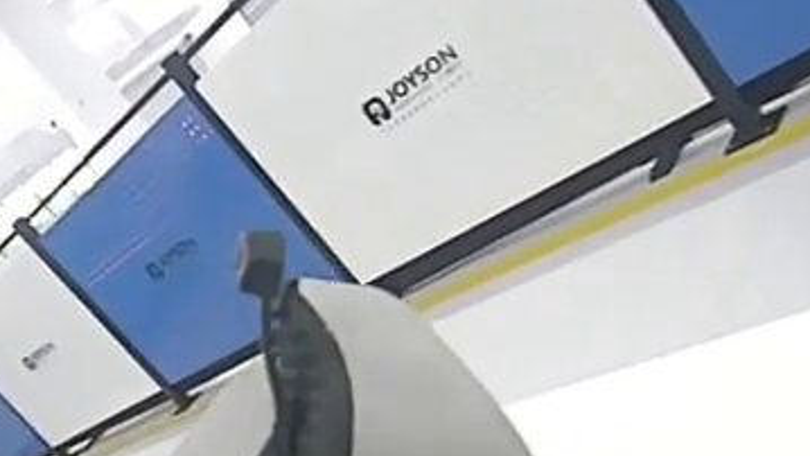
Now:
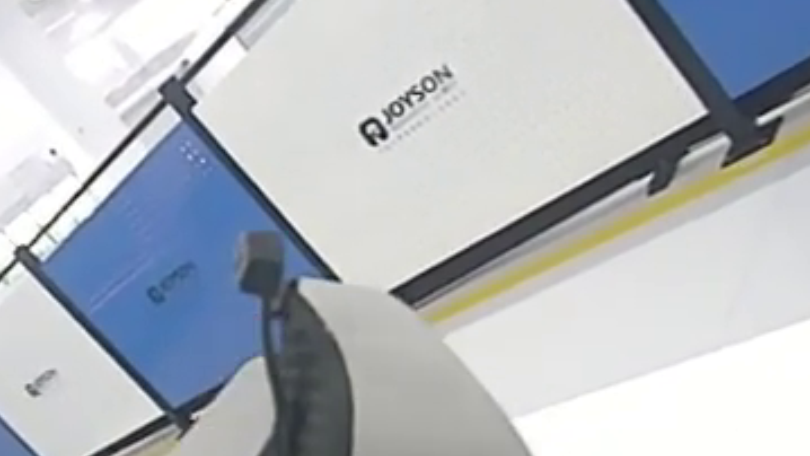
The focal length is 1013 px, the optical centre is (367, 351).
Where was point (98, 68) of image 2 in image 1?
[100, 41]
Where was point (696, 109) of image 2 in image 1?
[700, 95]
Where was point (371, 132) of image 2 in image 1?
[374, 111]
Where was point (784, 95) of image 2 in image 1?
[788, 84]
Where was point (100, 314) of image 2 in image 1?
[98, 289]
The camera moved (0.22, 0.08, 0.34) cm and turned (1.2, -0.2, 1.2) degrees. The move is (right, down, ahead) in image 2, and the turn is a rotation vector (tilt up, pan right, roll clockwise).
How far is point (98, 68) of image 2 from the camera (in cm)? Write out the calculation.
In image 1: (100, 41)
Lens distortion: small
With the camera's turn undone = (100, 41) rotated by (-1.2, 0.2, -1.2) degrees = (99, 70)
Parallax in y = 70 − 68 = 2 px, too small to triangulate
Depth by eye ≈ 579.9 cm
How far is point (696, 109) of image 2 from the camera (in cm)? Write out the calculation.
In image 1: (700, 95)
Lens distortion: small
With the camera's turn undone = (700, 95) rotated by (-1.2, 0.2, -1.2) degrees = (697, 110)
Parallax in x = 697 − 696 = 1 px, too small to triangulate
Depth by eye ≈ 236.6 cm
